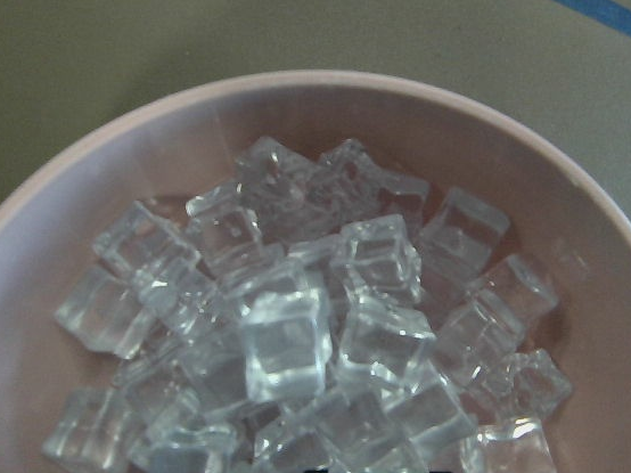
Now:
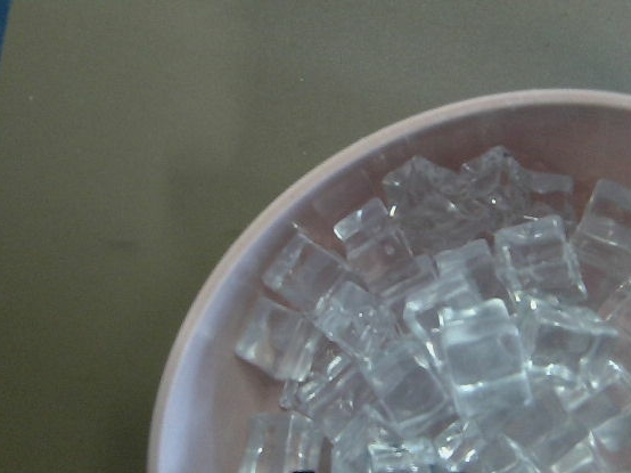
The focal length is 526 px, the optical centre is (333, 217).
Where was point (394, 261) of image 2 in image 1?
[239, 244]
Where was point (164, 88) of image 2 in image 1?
[41, 39]
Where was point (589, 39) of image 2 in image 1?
[479, 56]
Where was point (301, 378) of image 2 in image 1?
[128, 356]
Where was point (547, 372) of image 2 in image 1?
[371, 371]
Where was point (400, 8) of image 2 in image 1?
out of view
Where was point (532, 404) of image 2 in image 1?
[354, 404]
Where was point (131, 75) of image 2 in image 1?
[7, 21]
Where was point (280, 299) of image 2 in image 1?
[110, 267]
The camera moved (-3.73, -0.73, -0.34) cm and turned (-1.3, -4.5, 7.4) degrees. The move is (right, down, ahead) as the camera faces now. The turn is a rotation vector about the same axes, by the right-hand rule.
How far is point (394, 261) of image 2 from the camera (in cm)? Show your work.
Same point in image 1: (239, 244)
Lens distortion: small
Without the rotation = (239, 244) rotated by (1.3, 4.5, -7.4) degrees = (285, 241)
Disparity in x = 285 - 394 = -109 px
Pixels from centre = 285 - 333 = -48 px
Depth = (focal length · move right - pixels from centre · move ahead) / disparity = (526 · (-3.73) - (-48) · (-0.34)) / (-109) = (-1961.98 - 16.32) / (-109) = -1978.3 / (-109) = 18.1 cm
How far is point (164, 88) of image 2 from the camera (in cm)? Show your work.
Same point in image 1: (41, 39)
Lens distortion: small
Without the rotation = (41, 39) rotated by (1.3, 4.5, -7.4) degrees = (71, 68)
Disparity in x = 71 - 164 = -93 px
Pixels from centre = 71 - 333 = -262 px
Depth = (focal length · move right - pixels from centre · move ahead) / disparity = (526 · (-3.73) - (-262) · (-0.34)) / (-93) = (-1961.98 - 89.08) / (-93) = -2051.06 / (-93) = 22.1 cm
